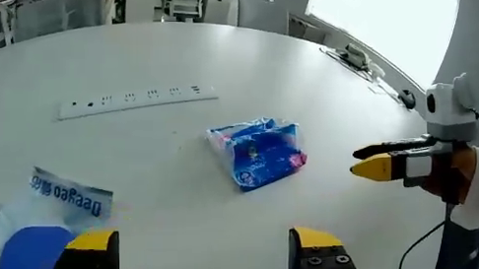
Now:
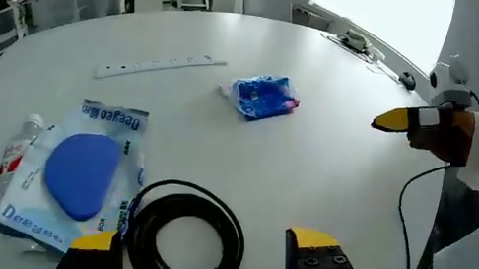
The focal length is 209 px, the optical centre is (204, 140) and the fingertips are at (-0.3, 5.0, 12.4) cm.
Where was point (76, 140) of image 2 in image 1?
[27, 235]
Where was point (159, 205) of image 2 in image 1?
out of view
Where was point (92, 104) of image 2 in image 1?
[43, 175]
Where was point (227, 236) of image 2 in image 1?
out of view
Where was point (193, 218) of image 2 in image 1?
out of view
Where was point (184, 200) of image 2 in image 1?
out of view
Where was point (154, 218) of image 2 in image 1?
out of view
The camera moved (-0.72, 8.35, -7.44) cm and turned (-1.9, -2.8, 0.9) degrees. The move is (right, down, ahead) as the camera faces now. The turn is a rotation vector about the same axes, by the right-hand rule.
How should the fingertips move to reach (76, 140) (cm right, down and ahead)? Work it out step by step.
Same point in image 1: (27, 235)
Lens distortion: too large to triangulate
Estimated depth: about 20.0 cm
Right of the camera: about -14.1 cm
Down from the camera: about 0.0 cm
Offset = (right, down, depth) - fingertips = (-14.1, 0.0, 20.0) - (-0.3, 5.0, 12.4) = (-13.8, -5.0, 7.6) cm
Between the fingers? no
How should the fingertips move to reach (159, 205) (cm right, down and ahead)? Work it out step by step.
Same point in image 1: out of view, so can't triangulate
Estimated depth: about 19.9 cm
Right of the camera: about -4.5 cm
Down from the camera: about 6.5 cm
Offset = (right, down, depth) - fingertips = (-4.5, 6.5, 19.9) - (-0.3, 5.0, 12.4) = (-4.2, 1.5, 7.5) cm
Between the fingers? no
